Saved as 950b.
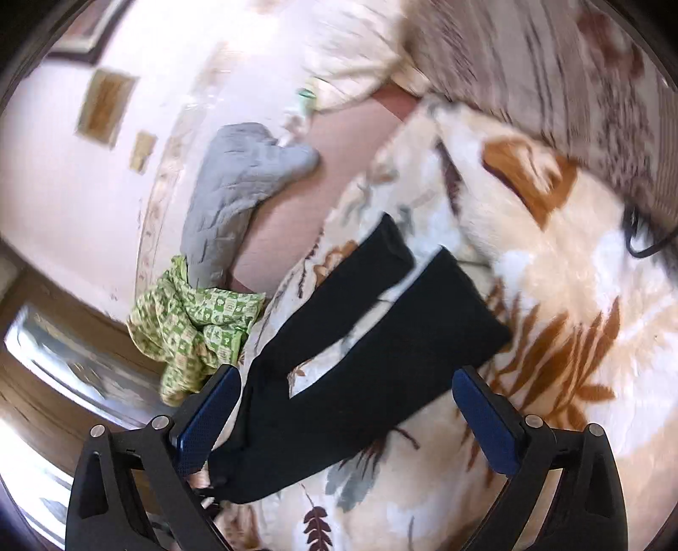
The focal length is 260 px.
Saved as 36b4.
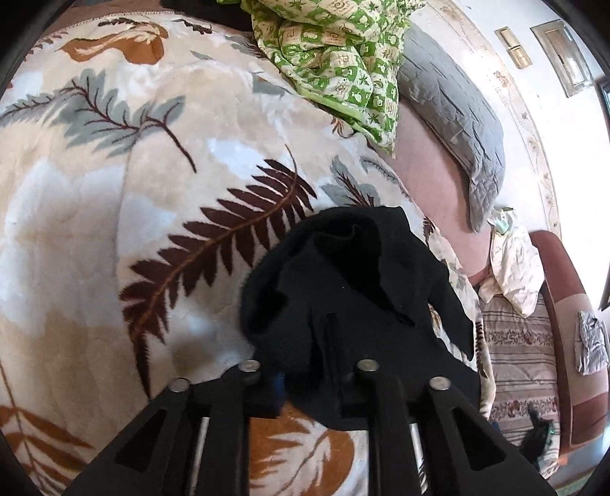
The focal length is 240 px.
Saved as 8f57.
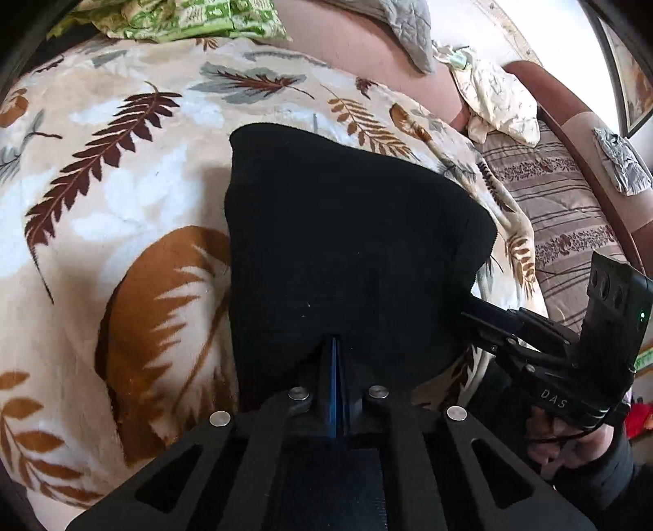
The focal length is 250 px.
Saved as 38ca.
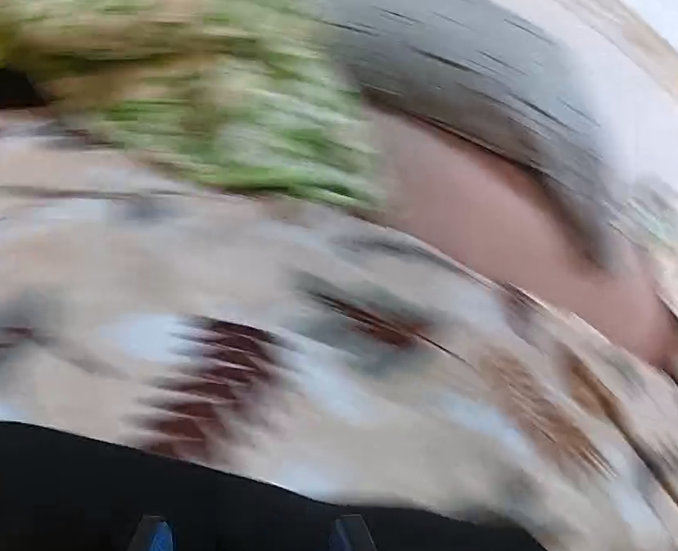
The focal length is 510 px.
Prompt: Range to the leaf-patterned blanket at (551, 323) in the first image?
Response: About 0.105 m

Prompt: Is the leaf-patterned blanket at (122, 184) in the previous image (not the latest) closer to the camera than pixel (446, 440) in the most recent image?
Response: Yes

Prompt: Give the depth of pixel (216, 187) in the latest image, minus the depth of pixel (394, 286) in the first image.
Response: 0.198 m

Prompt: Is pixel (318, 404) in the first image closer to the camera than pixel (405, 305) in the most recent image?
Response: Yes

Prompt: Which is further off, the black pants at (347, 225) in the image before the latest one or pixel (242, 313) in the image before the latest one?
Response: The black pants at (347, 225) in the image before the latest one

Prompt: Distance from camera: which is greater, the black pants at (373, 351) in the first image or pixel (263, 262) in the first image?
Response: Pixel (263, 262) in the first image

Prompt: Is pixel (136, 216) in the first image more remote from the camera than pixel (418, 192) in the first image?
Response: Yes

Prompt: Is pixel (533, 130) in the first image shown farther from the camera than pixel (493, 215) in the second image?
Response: No

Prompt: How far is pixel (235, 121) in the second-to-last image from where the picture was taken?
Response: About 0.200 m

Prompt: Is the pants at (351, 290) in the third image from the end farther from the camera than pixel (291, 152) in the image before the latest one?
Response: Yes

